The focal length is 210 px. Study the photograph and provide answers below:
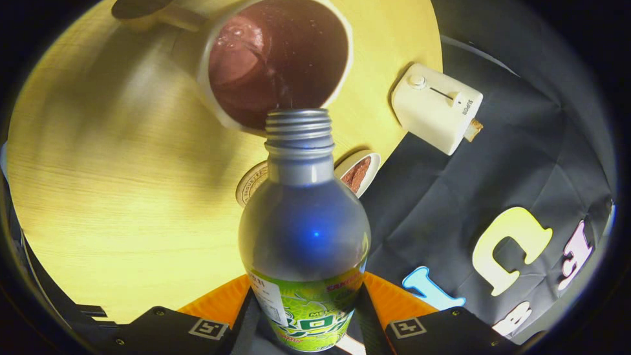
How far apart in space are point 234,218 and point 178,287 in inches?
10.10

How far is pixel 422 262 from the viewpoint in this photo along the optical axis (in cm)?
58.4

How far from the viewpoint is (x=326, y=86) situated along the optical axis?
0.449ft

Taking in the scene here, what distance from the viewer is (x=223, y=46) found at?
14.1cm

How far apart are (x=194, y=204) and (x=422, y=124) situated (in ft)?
1.499

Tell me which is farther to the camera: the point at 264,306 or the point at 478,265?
the point at 478,265

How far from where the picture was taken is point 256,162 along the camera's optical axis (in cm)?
29.0

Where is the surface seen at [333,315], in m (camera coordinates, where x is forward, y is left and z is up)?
(0.094, -0.011, -0.087)

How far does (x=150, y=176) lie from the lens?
183mm

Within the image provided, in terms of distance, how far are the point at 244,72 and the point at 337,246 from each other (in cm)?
18.7

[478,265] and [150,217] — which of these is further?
[478,265]

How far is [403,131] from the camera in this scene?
61.3cm

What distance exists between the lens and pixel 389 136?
56.7 centimetres

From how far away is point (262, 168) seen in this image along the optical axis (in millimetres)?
306

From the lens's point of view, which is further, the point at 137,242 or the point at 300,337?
the point at 137,242

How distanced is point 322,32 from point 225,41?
8.9cm

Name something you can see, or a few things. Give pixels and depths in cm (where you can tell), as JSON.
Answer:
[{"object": "cup", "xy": [277, 57]}, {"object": "bottle", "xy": [303, 232], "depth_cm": 7.7}]

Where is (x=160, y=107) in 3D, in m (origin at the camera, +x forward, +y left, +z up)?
(0.150, 0.145, 0.079)
